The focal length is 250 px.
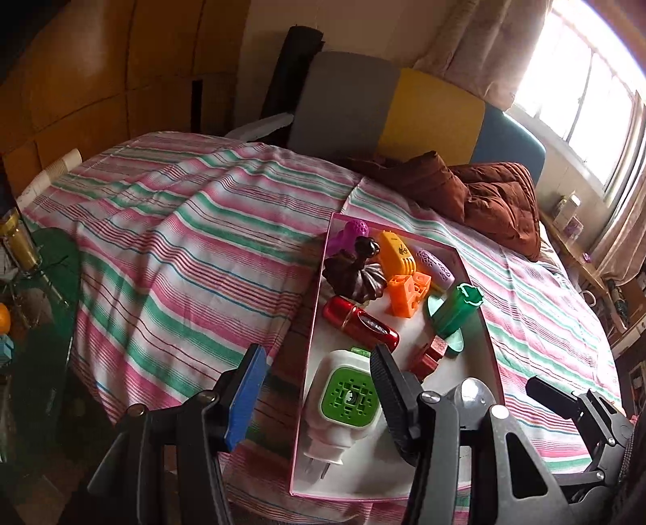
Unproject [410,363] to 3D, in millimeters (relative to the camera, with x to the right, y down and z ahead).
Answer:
(87, 76, 213)

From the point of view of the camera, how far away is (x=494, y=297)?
12.63 inches

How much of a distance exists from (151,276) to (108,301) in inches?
2.24

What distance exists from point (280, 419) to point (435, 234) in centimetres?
36.2

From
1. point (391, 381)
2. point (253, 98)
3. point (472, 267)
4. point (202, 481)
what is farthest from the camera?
point (253, 98)

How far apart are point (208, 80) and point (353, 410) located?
4.486 ft

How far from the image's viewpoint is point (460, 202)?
0.424m

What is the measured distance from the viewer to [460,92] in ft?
2.098

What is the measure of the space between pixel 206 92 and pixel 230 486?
137.5 cm

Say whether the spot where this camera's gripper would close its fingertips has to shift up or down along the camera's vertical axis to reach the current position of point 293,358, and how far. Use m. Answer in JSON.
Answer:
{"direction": "down", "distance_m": 0.028}

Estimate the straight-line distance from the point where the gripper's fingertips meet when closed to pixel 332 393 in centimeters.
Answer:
3.6

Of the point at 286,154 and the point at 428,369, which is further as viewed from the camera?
the point at 286,154

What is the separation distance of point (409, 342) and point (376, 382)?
138 mm

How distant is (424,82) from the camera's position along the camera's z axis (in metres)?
0.669

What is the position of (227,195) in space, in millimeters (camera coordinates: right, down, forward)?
(-140, -135, 353)

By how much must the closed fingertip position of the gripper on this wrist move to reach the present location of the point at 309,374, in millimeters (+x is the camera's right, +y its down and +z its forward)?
(-6, 39, 60)

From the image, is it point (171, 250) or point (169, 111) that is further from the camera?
point (169, 111)

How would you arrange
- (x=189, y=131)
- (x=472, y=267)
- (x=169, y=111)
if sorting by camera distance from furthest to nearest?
1. (x=189, y=131)
2. (x=169, y=111)
3. (x=472, y=267)

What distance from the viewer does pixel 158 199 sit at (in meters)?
0.321

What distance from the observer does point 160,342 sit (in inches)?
7.08

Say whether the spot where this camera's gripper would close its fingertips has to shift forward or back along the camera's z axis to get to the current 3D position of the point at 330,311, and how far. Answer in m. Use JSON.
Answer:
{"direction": "forward", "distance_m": 0.081}

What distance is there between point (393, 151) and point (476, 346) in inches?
34.80

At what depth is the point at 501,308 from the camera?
1.009 ft

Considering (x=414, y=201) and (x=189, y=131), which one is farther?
(x=189, y=131)

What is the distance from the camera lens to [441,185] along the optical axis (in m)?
0.411

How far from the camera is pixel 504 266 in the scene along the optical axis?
1.298 feet

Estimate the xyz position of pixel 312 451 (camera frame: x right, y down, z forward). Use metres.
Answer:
(-0.003, 0.109, 0.133)
